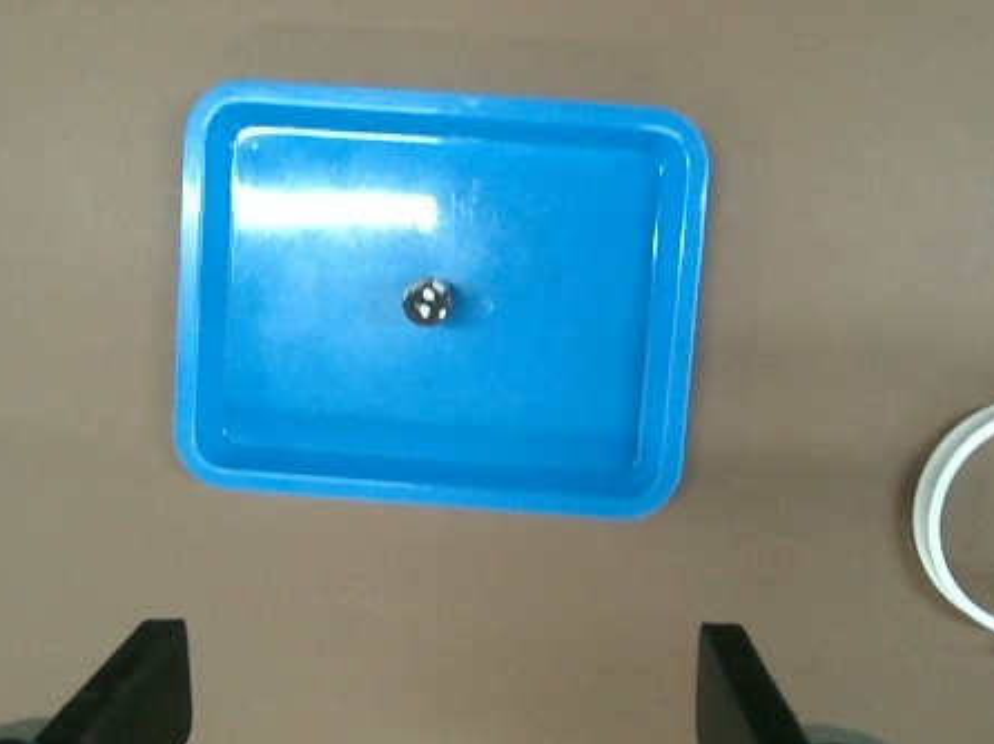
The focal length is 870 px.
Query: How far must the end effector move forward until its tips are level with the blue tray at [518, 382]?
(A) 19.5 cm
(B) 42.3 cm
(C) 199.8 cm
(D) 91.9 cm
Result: (B)
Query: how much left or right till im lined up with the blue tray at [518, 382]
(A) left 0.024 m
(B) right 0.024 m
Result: (B)
